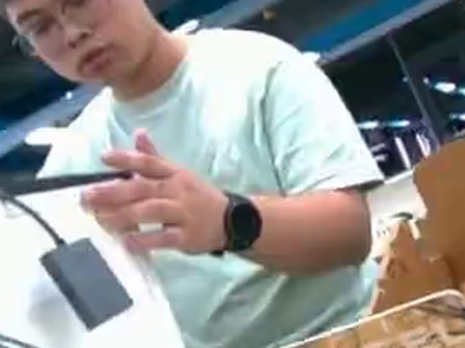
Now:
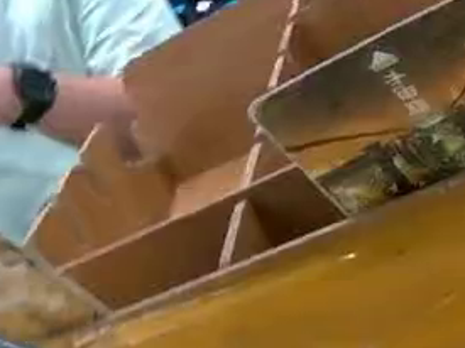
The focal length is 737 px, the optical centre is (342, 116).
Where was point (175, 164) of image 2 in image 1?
[456, 264]
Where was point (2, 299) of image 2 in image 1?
out of view
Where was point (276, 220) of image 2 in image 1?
out of view
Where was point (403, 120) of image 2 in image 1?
out of view
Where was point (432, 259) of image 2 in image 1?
out of view
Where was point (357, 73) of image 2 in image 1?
out of view
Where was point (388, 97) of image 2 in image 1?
out of view
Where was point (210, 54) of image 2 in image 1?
out of view
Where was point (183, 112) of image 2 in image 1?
out of view
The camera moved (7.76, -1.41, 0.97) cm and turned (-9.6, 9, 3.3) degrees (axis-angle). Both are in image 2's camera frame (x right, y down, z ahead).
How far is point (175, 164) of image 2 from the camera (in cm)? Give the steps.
In image 1: (456, 264)
Lens distortion: small
Corrected for the turn = (456, 264) rotated by (9.6, -9, -3.3) degrees = (343, 134)
Shift in x = 343 − 175 = 168 px
Pixels from centre = 343 − 342 = 1 px
Depth = (focal length × move right − pixels from centre × move ahead) ÷ shift = (737 × 7.76 − 1 × 0.97) ÷ 168 = (5719.12 − 0.97) ÷ 168 = 5718.15 ÷ 168 = 34.0 cm
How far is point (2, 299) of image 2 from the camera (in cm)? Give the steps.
In image 1: out of view, so can't triangulate
Estimated depth ≈ 17.7 cm
